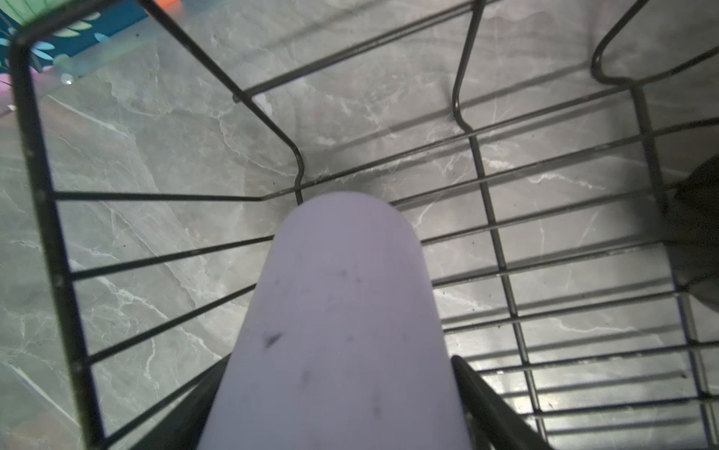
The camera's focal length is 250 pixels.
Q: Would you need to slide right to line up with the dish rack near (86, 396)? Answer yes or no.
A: No
